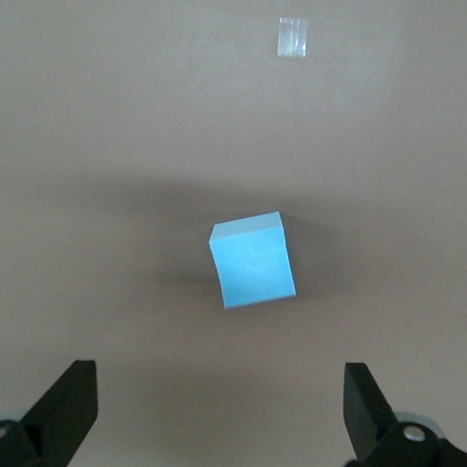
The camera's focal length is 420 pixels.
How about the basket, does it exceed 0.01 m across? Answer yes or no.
The camera can't see the basket from here.
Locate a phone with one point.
I don't see a phone.
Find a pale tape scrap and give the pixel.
<293, 37>
